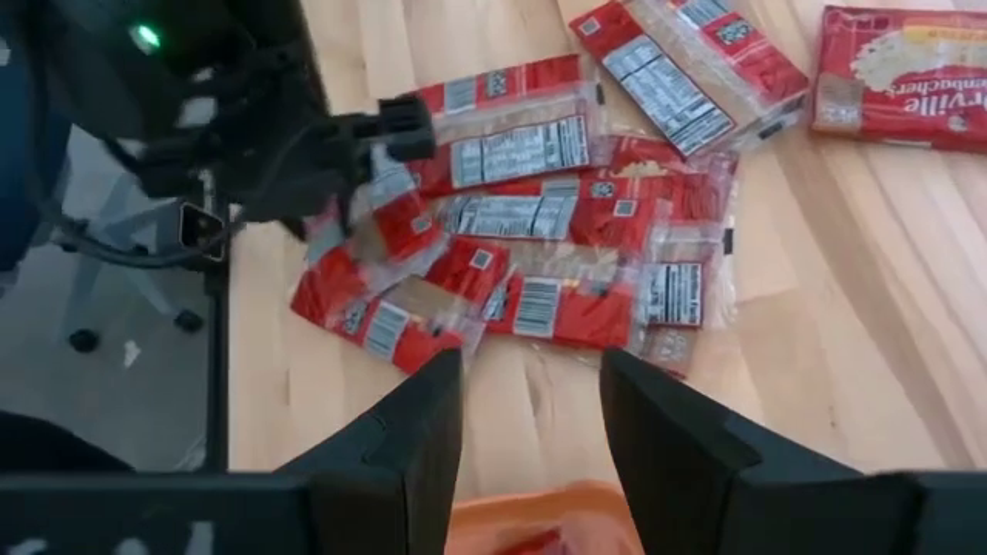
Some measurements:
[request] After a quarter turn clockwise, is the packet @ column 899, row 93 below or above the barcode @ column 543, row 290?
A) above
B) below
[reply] B
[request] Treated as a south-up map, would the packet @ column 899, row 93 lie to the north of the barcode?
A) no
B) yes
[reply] A
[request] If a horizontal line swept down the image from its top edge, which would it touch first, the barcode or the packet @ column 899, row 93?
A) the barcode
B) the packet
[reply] B
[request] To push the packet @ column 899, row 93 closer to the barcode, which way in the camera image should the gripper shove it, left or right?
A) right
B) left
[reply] B
